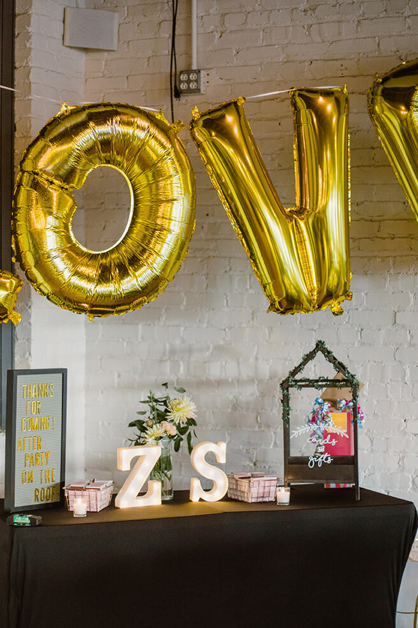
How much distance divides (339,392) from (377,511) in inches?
17.2

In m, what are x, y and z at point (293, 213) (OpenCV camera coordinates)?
(0.28, -0.33, 2.86)

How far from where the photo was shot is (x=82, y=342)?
3.74 metres

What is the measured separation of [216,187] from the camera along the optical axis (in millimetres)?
2912

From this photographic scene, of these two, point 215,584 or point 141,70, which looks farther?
point 141,70

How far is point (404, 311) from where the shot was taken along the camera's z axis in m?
3.37

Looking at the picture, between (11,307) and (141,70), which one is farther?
(141,70)

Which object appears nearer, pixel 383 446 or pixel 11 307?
pixel 11 307

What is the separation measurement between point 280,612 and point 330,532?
31 cm

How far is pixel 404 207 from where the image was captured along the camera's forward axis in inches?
133

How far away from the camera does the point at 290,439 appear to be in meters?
3.45

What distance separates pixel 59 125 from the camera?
9.24 feet

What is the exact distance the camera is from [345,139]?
2.92 metres

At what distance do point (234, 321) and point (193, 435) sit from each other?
0.50 meters

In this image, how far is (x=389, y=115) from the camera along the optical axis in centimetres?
288

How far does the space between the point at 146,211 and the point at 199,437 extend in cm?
112

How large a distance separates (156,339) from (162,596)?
3.93 feet

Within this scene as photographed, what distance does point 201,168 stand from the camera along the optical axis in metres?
3.63

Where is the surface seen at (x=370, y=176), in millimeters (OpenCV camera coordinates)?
(639, -545, 3420)

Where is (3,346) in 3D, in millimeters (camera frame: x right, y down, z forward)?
(-843, 135, 3519)

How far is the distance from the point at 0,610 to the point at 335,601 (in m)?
1.11
